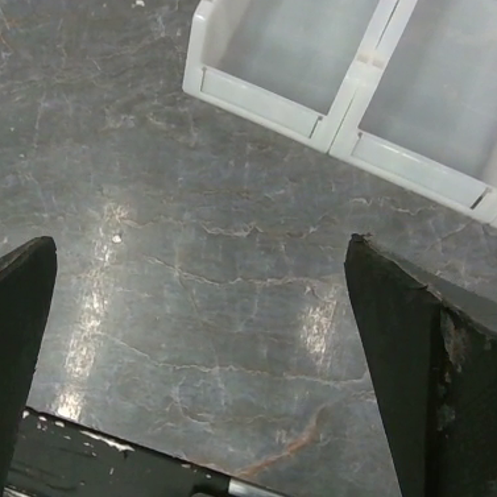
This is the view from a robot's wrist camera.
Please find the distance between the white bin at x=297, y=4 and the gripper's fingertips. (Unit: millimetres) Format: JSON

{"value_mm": 327}

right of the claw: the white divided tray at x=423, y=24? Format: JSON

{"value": true}

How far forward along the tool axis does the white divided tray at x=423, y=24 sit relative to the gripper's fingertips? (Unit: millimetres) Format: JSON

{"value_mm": 270}

